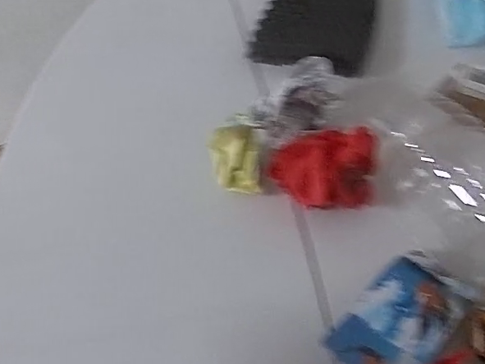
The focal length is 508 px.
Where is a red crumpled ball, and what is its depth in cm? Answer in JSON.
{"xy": [322, 166], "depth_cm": 30.1}
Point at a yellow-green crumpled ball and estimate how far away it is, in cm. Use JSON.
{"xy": [237, 157], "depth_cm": 33.9}
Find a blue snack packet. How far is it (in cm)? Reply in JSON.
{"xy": [399, 332], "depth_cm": 25.0}
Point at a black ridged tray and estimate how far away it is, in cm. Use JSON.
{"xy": [316, 21], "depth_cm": 39.9}
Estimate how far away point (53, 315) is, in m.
0.332
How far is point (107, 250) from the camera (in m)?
0.348
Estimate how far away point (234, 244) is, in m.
0.332
